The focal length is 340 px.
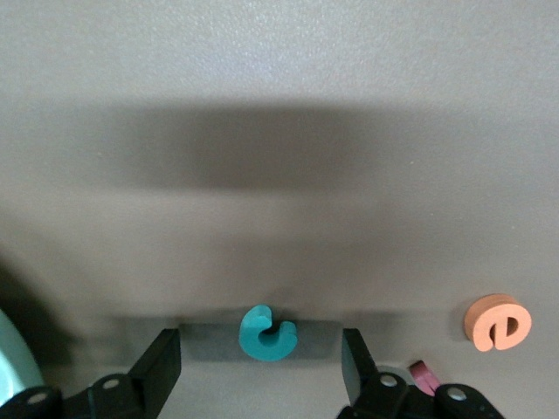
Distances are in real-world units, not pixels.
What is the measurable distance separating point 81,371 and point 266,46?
0.163 metres

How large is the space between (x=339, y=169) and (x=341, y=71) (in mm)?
35

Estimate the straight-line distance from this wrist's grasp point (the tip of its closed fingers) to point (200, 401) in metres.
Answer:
0.043

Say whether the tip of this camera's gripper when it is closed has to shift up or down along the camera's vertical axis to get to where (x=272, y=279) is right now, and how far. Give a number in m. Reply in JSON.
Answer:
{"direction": "up", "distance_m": 0.034}

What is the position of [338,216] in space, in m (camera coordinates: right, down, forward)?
(0.022, 0.001, 0.134)

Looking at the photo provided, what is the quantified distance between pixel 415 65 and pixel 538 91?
0.046 m

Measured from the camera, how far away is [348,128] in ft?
0.401

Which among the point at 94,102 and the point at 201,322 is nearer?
the point at 94,102

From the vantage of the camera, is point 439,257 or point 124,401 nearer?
point 124,401

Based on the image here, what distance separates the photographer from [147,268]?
140 millimetres

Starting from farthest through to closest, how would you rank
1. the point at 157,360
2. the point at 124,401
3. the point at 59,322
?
the point at 59,322 > the point at 157,360 > the point at 124,401

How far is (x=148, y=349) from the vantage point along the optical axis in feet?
0.433

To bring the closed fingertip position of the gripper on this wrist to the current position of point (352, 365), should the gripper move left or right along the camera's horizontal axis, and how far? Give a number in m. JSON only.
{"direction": "right", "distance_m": 0.037}

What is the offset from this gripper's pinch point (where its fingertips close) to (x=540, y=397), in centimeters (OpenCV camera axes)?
(13.9, 3.0, 0.4)

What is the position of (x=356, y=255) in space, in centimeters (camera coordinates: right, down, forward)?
(3.1, 1.7, 14.0)

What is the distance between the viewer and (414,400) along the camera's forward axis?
0.347 ft

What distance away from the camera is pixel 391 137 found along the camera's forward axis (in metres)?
0.124

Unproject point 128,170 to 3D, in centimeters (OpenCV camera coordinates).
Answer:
(-5.7, -1.6, 12.6)

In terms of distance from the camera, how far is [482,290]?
14.7 cm

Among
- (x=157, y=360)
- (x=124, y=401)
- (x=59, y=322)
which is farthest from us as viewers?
(x=59, y=322)

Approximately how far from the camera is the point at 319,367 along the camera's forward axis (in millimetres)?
160

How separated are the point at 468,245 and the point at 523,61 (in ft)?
0.230

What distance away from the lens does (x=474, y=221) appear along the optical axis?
135 millimetres

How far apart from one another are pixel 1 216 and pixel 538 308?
229mm

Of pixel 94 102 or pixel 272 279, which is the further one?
pixel 272 279

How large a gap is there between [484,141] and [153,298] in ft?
0.480

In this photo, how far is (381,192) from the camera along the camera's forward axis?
0.131 m
